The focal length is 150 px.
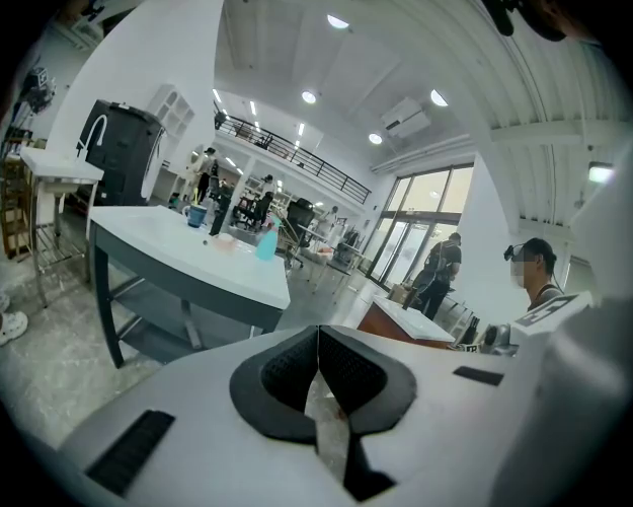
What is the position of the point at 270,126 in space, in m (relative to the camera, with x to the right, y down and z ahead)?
(-1.812, -5.050, 4.883)

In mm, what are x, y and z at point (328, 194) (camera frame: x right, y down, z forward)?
(482, -2353, 5807)

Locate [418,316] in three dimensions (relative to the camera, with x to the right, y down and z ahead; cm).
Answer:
(77.4, 48.4, 98.9)

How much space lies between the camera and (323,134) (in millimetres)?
5246

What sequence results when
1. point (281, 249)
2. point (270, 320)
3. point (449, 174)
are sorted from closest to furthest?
point (270, 320), point (281, 249), point (449, 174)

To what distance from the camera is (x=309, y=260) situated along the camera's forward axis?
11.541 ft

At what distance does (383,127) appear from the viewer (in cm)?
428.4

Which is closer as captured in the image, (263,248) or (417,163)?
(263,248)

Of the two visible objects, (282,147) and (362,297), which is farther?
(282,147)

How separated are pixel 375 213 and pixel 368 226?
63.7 cm

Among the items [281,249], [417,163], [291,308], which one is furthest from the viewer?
[417,163]

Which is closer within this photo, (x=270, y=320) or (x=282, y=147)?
(x=270, y=320)

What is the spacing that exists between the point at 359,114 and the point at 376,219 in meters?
4.058

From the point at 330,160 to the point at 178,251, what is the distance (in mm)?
6585

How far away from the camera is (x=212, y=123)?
2733 mm

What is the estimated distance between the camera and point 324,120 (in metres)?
4.706

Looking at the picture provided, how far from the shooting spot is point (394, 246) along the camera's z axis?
473.5cm

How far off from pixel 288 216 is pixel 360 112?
4.909 metres

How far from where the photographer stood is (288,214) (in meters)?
2.617

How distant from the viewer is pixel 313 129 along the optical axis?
5111mm

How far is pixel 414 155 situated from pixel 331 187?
128.00 inches

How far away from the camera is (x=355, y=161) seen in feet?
18.958

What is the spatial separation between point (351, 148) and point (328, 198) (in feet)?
7.824
